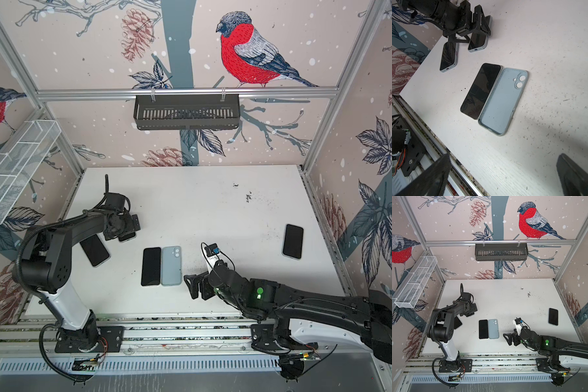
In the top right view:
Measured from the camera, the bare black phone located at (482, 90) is 28.8 cm away.
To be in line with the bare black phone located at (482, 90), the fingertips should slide 5.4 cm to the left.
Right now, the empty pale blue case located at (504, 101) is 16.6 cm from the gripper tips.
